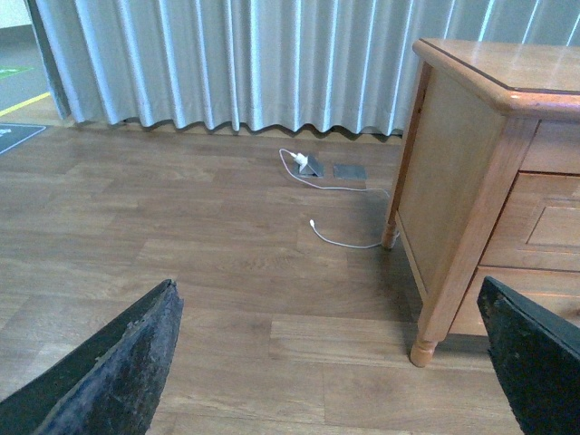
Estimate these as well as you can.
### Length of the straight line joining pixel [334, 217] and pixel [548, 370]? I need it in inches.
42.1

### Figure out the depth difference between pixel [334, 217] and the closer pixel [140, 293]
I need it in inches.
11.6

### What's the spatial distance between pixel [212, 93] and pixel [291, 312]? I need it in inches.
45.0

### Is pixel [548, 370] in front of pixel [455, 212], as seen from the camera? (yes/no)
Yes.

### For this image, determine the depth of pixel [291, 312]. I need it in inches.
32.0

### How far does pixel [212, 93] lie from the point of view of this shot? I need it in inches.
62.5

### How far into the scene is pixel [304, 333], counting from the camera? I need it in inches.
29.9

### Measure pixel [304, 333] to pixel [455, 212], straight line. I need it in inches.
15.8

